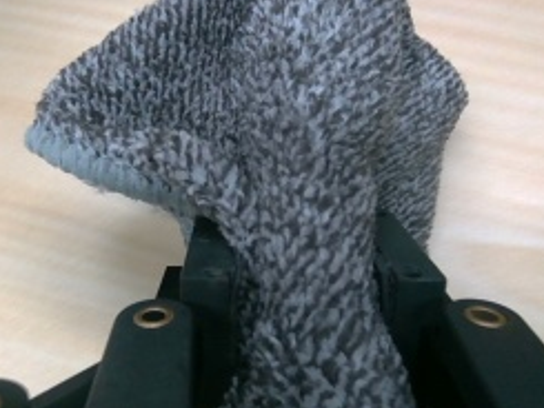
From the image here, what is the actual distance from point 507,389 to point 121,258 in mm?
94

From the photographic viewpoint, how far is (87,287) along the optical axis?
11.9 centimetres

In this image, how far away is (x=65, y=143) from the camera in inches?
3.22

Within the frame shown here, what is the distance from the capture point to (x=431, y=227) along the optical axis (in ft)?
0.42

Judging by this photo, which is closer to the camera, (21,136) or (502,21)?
(21,136)

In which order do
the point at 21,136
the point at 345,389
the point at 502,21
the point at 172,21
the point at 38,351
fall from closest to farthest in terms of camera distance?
the point at 345,389
the point at 172,21
the point at 38,351
the point at 21,136
the point at 502,21

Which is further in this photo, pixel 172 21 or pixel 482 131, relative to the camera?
pixel 482 131

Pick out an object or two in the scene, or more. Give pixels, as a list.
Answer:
- bunched grey cloth (300,151)

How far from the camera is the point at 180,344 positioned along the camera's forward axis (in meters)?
0.06

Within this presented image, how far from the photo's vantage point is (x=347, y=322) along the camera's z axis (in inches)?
2.74

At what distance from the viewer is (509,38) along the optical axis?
0.16m

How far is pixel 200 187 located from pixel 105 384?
0.04 m

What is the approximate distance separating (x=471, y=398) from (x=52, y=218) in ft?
0.36

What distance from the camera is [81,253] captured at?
123 millimetres

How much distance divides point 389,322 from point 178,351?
0.03 m

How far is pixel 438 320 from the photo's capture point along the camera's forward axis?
7.3cm

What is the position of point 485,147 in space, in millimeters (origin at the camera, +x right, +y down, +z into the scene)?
(61, -16, 141)

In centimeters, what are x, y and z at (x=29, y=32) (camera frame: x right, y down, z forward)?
(-8.0, -5.7, 15.5)
